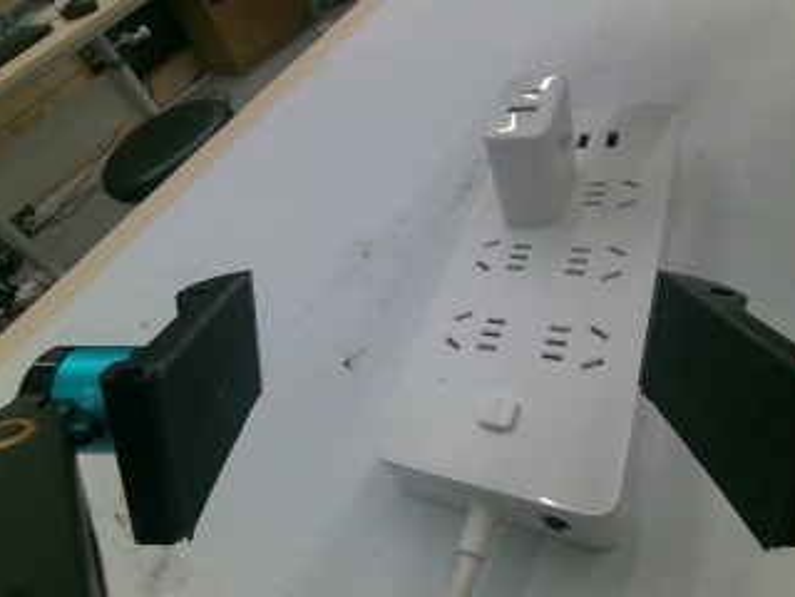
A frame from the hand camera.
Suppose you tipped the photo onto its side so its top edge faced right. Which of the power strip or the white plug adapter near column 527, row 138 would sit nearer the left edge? The power strip
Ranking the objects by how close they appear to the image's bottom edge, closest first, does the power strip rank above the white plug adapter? Yes
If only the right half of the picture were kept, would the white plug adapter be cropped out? No
